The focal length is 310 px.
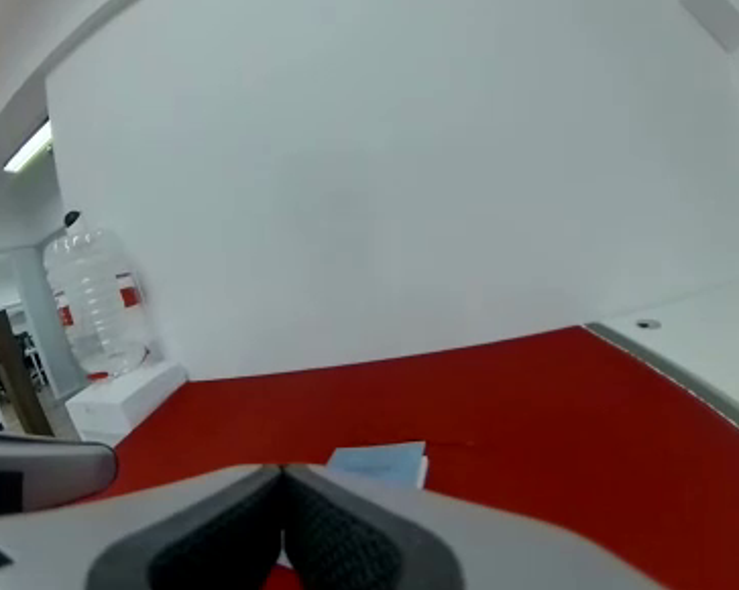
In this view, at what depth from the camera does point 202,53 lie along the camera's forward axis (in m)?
0.683

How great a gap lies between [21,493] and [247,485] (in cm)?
10.3

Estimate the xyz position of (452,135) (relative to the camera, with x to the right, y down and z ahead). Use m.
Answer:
(0.214, -0.381, 0.727)

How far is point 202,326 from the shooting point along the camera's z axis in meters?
0.827

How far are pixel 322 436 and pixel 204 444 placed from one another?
25.2 centimetres

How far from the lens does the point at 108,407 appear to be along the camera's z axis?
0.581 m

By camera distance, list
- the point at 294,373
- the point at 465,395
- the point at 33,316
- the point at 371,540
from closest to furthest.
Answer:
1. the point at 371,540
2. the point at 465,395
3. the point at 294,373
4. the point at 33,316

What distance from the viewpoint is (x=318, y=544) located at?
74 millimetres

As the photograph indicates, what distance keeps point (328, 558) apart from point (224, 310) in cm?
85.0

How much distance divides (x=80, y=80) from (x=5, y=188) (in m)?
4.017

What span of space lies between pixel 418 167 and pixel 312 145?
26.5 cm

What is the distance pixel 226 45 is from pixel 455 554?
41.87 inches

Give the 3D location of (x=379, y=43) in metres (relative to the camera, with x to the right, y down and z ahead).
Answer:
(0.062, -0.634, 0.686)

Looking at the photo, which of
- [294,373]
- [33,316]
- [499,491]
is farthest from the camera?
[33,316]

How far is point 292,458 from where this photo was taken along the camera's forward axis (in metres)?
0.466

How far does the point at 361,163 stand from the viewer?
0.743 meters

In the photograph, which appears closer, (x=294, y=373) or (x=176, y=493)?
(x=176, y=493)

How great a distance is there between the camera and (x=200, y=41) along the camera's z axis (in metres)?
0.675

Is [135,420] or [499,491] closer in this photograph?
[499,491]

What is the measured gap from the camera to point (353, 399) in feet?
2.124

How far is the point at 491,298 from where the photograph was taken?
793mm

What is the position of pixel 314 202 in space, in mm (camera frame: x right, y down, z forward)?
(-132, -236, 761)

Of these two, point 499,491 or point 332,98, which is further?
point 332,98
